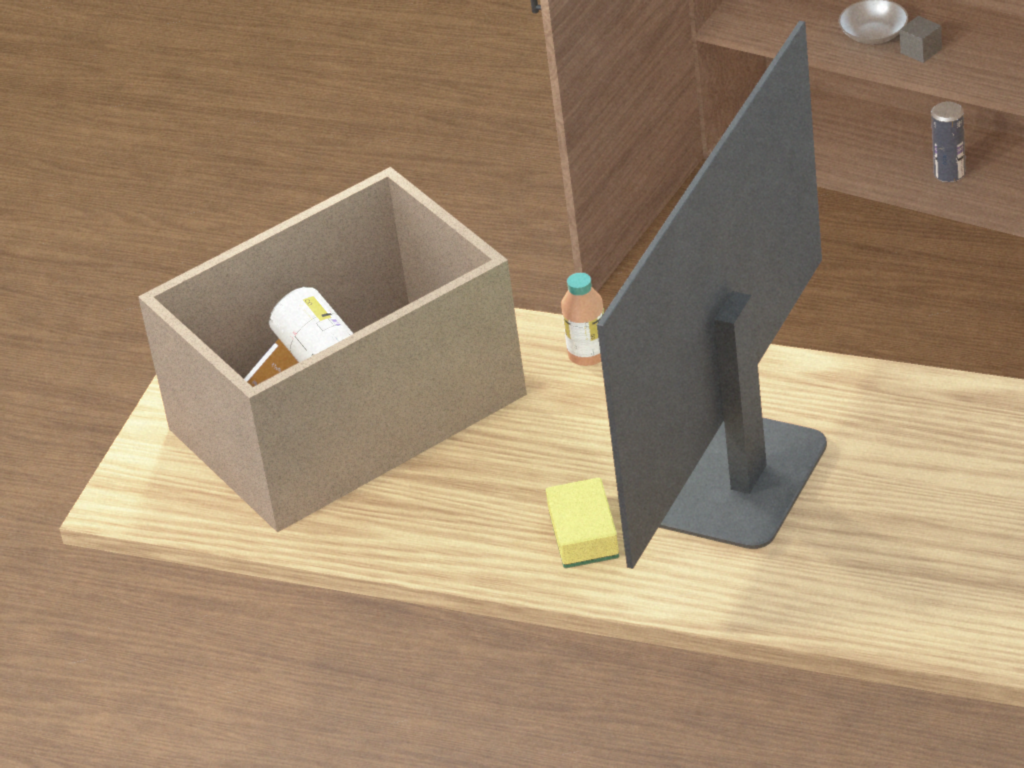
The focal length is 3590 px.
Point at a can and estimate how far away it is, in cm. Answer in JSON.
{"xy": [306, 323], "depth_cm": 443.2}
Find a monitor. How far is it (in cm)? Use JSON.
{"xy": [718, 332], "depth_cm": 420.8}
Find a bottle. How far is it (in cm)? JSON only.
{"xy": [582, 320], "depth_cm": 454.5}
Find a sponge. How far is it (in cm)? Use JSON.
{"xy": [582, 523], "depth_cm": 430.9}
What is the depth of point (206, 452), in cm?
450.6
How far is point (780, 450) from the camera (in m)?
4.416
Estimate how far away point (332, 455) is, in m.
4.409
